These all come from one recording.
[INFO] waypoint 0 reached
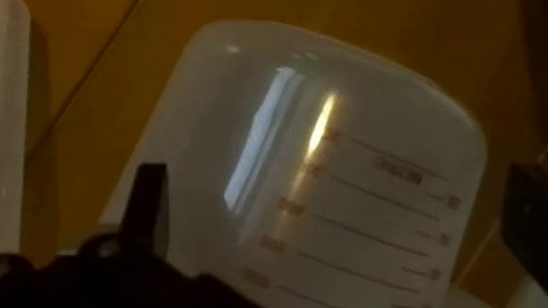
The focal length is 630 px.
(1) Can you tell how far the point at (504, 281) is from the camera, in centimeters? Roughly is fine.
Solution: 46
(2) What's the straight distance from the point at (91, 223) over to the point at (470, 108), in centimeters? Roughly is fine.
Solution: 22
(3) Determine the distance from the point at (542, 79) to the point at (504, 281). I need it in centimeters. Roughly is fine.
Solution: 15
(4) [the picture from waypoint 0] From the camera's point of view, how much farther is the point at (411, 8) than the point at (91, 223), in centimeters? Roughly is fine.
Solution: 6
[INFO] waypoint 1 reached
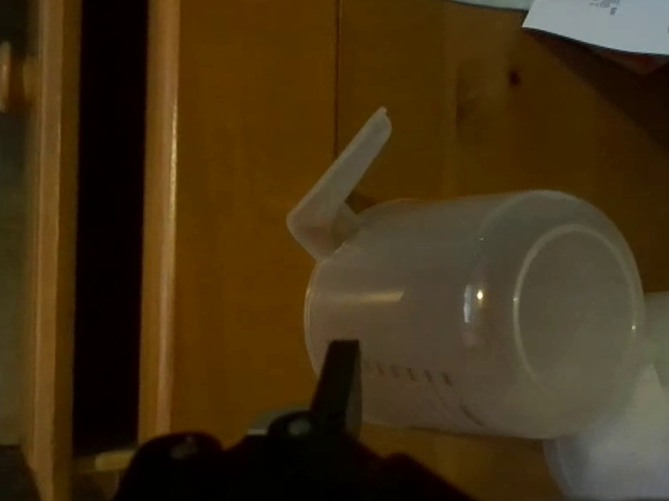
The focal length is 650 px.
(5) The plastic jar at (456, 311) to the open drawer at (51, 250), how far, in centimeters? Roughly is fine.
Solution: 26
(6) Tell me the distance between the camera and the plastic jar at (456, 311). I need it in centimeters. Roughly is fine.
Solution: 22
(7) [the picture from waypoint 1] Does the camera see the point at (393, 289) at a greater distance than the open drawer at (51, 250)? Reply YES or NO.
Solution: NO
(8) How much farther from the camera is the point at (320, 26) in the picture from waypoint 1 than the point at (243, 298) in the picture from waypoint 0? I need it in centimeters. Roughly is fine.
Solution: 25
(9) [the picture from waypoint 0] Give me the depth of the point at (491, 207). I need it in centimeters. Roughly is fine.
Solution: 42
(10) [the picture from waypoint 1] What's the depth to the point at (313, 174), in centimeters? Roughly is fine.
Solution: 33
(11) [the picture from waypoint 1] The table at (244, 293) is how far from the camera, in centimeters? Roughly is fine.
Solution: 31
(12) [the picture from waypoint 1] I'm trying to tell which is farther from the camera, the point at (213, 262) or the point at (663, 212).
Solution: point at (663, 212)
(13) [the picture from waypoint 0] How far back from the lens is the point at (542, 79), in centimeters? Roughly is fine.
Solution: 39
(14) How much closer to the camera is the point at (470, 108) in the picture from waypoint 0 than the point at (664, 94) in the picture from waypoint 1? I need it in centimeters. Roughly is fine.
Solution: 11
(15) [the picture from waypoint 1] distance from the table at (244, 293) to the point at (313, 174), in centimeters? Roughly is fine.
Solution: 7
